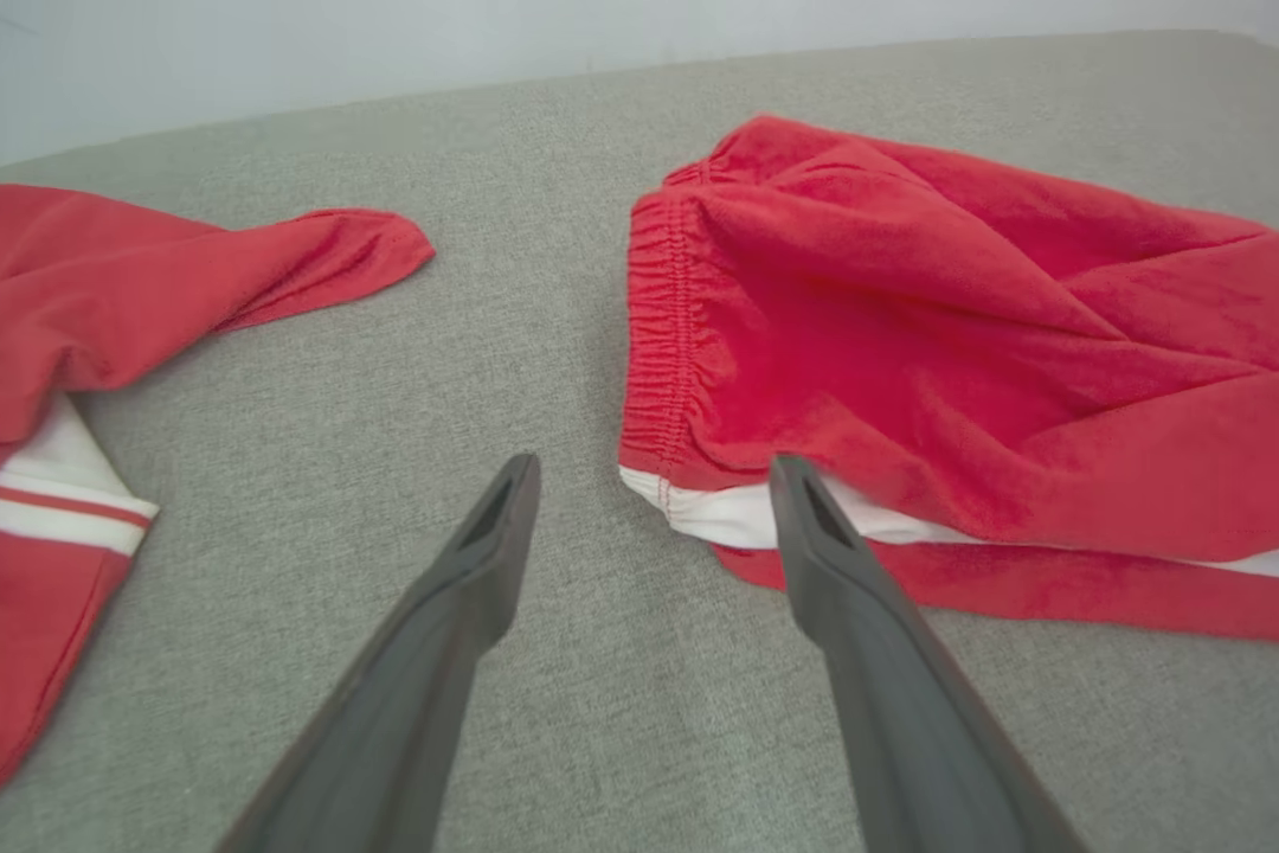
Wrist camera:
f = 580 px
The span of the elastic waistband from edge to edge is 0.6 inches.
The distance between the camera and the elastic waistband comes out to 5.9 inches.
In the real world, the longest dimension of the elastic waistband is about 2.9 inches.
